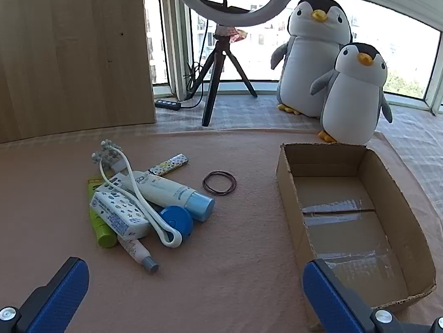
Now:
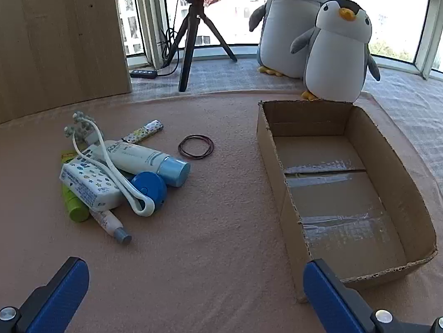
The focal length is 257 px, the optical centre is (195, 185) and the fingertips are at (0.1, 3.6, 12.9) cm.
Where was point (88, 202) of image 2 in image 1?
[119, 231]
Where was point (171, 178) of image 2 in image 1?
[197, 212]
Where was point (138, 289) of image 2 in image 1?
[164, 314]
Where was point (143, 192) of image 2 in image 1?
[171, 224]
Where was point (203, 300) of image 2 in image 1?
[225, 326]
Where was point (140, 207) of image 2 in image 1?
[168, 239]
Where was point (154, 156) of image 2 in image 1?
[182, 191]
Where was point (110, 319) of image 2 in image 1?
out of view
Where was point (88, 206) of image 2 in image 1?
[117, 234]
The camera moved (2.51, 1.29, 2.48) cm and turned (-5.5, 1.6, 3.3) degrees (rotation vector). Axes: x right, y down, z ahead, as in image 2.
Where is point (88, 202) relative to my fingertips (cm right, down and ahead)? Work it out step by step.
Match in image 1: (119, 231)
Lens distortion: too large to triangulate
Estimated depth ≈ 28.0 cm
Right of the camera ≈ -12.5 cm
Down from the camera ≈ 1.9 cm
Offset = (right, down, depth) - fingertips = (-12.5, 1.9, 28.0) - (0.1, 3.6, 12.9) = (-12.6, -1.7, 15.1) cm
Between the fingers? no
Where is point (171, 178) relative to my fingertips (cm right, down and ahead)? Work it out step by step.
Match in image 1: (197, 212)
Lens distortion: small
Corrected for the turn = (197, 212) rotated by (5.5, -1.6, -3.3) degrees = (191, 187)
Parallax in x = 191 - 171 = 20 px
Pixels from centre = 191 - 195 = -4 px
Depth = (focal length × move right - pixels from centre × move ahead) / parallax = (257 × 2.51 - (-4) × 2.48) / 20 = (645.07 - (-9.92)) / 20 = 654.99 / 20 = 32.7 cm
Right of the camera = (x - centre x) × depth / focal length = (171 - 195) × 32.7 / 257 = -3.1 cm
Down from the camera = (y - centre y) × depth / focal length = (178 - 185) × 32.7 / 257 = -0.9 cm
Offset = (right, down, depth) - fingertips = (-3.1, -0.9, 32.7) - (0.1, 3.6, 12.9) = (-3.2, -4.5, 19.8) cm
Between the fingers? no
